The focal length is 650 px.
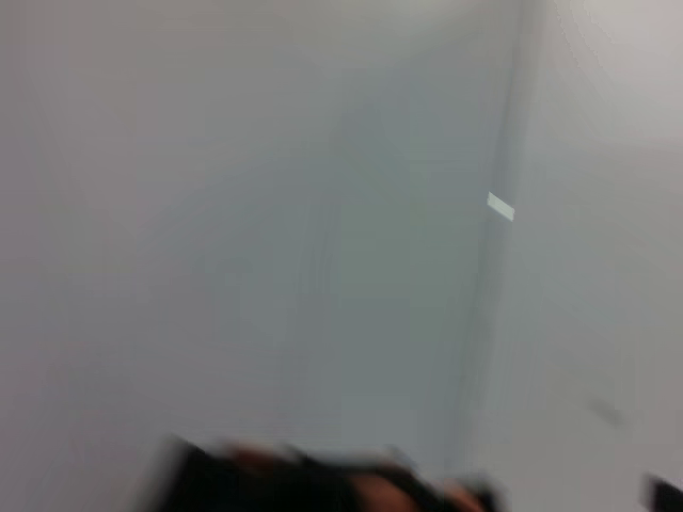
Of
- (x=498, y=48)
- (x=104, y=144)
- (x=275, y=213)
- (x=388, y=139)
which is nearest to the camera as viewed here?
(x=104, y=144)

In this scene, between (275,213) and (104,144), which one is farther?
(275,213)

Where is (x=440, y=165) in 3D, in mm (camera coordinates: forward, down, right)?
(914, -131, 149)

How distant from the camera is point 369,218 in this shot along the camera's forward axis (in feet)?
2.664

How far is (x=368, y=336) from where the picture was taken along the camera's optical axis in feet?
2.653

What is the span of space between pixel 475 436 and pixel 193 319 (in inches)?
20.85

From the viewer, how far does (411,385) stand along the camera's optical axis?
0.868 metres

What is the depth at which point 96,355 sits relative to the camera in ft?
1.824

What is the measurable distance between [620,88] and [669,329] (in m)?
0.358

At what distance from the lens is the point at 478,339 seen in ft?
3.207

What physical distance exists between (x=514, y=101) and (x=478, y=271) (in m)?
0.281

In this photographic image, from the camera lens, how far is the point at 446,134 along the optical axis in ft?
3.034

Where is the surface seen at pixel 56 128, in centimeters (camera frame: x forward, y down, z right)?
(53.3, -10.6, -22.6)

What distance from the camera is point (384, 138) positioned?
0.832 meters

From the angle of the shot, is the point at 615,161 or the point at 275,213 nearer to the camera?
the point at 275,213

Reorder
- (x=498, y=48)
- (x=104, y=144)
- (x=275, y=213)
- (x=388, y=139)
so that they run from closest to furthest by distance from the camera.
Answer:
1. (x=104, y=144)
2. (x=275, y=213)
3. (x=388, y=139)
4. (x=498, y=48)

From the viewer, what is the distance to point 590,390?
88.6cm

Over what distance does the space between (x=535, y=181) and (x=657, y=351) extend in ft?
1.013

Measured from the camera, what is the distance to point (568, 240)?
954mm

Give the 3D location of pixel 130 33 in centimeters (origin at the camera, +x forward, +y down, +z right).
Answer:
(58.3, -20.0, -18.1)

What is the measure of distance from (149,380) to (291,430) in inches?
7.51

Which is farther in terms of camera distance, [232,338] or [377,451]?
[377,451]

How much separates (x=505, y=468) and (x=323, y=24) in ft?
2.140
